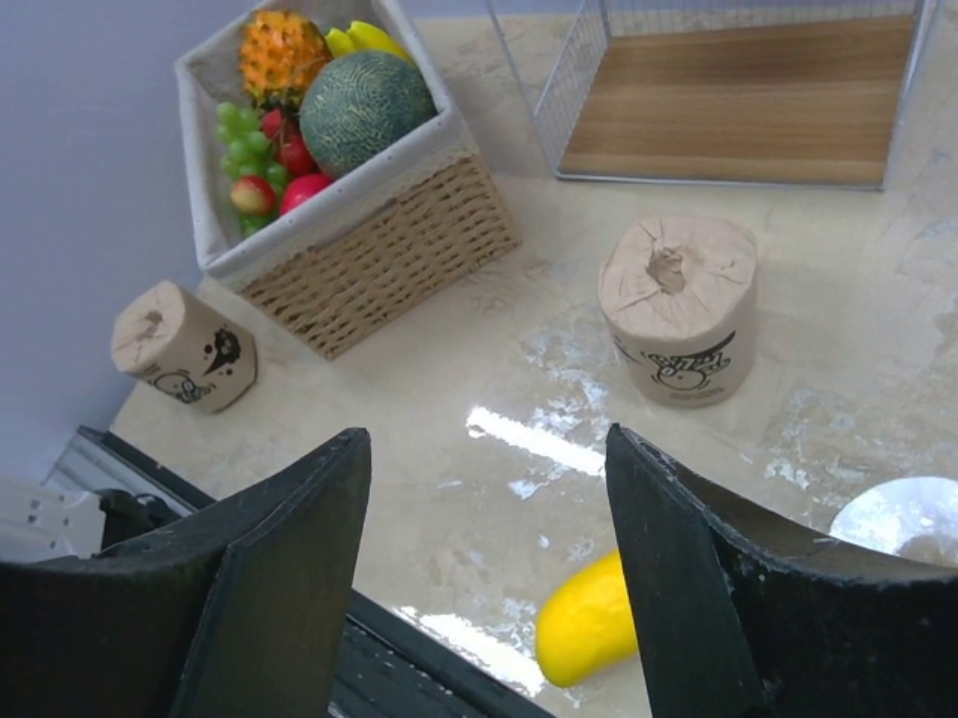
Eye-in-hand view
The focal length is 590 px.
How wide should I open the fingers to get around the tan paper towel roll at (680,277)? Answer: 103 mm
What's the length of the vector from the tan paper towel roll at (680,277) to the fruit basket at (416,217)? Answer: 247 mm
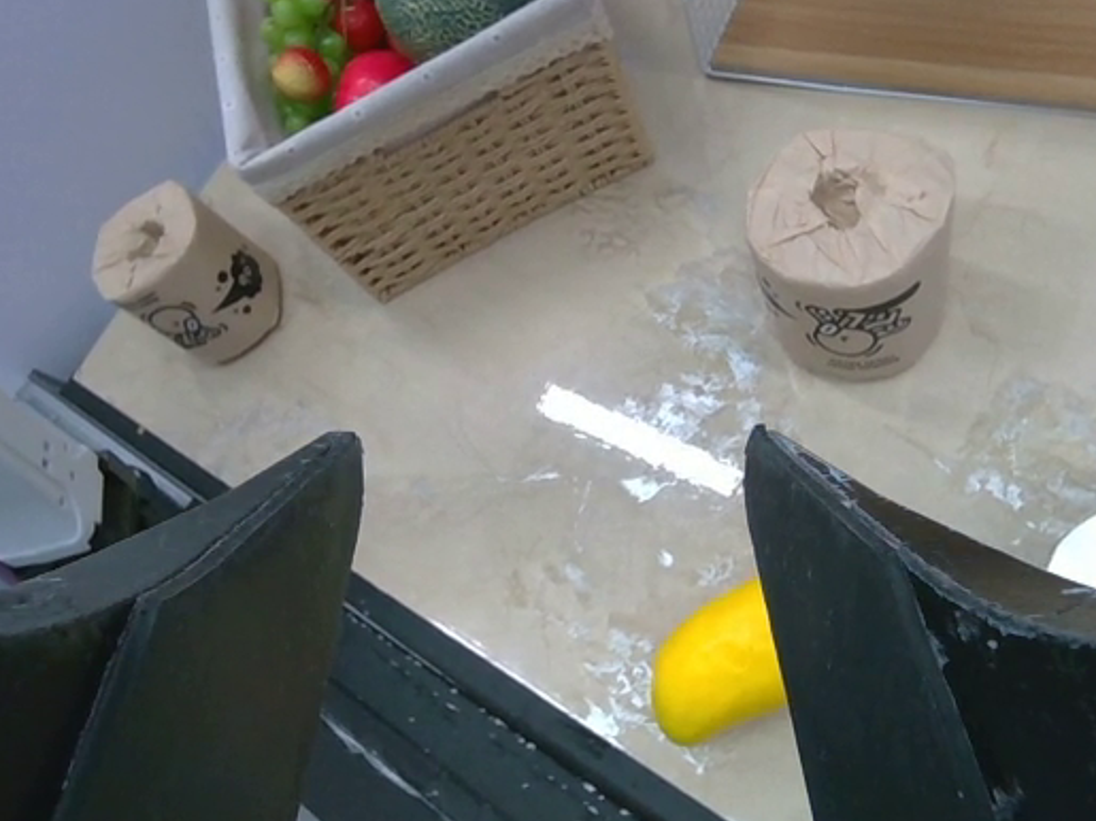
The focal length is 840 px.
How wide should I open the fingers to get around the tan printed roll at (850,207)? Answer: 105 mm
What's the length of the vector from the tan printed roll at (850,207) to the wicker fruit basket at (513,122)? Answer: 233 mm
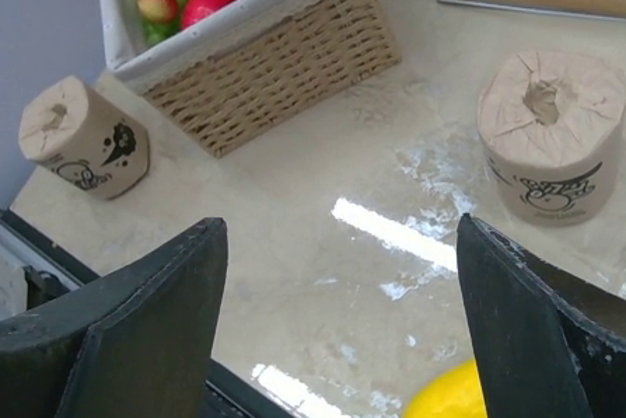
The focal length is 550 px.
What's the length of the vector from the tan paper towel roll at (552,107) to the fruit basket at (310,34)? Answer: 243 mm
